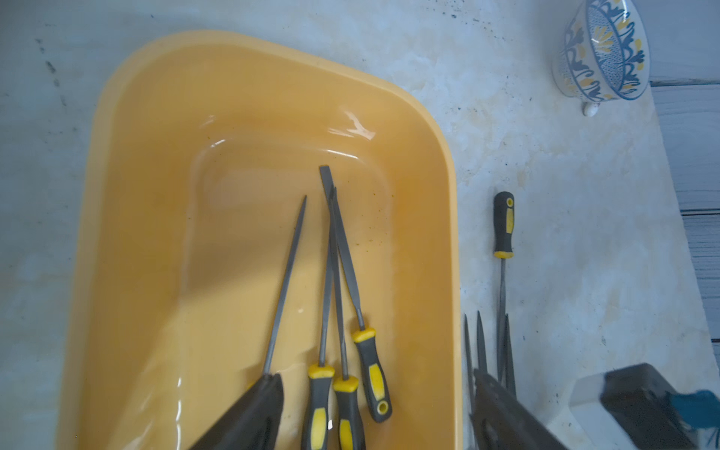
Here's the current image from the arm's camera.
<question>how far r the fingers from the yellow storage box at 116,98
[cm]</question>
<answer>approx. 13.3cm</answer>
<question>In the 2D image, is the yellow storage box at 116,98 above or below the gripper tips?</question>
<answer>above</answer>
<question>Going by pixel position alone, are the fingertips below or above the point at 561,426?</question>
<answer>above</answer>
